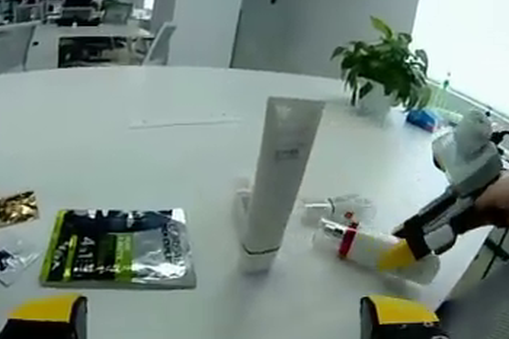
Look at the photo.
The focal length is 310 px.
Q: If a horizontal line swept up the image from its bottom edge, which would it touch first, the potted plant or the tall white tube?
A: the tall white tube
Q: If the arm drove the camera straight at either of the potted plant or the gold sachet @ <15, 207> at the same speed, which would leave more time to stop before impact?
A: the potted plant
Q: If you extend the line from the gold sachet @ <15, 207> through the spray bottle @ <377, 246> beyond the spray bottle @ <377, 246>, does it keep heading left or right horizontally?
A: right
Q: If the arm slides the spray bottle @ <377, 246> to the right in the image, does that move it away from or toward the gold sachet @ <15, 207>?
A: away from
Q: To bring the potted plant to the middle of the view, should the image content be dragged right or left?
A: left
Q: To shift a digital zoom from framing the potted plant to framing the tall white tube, which horizontal direction must the view pan in the image, left or right?
A: left
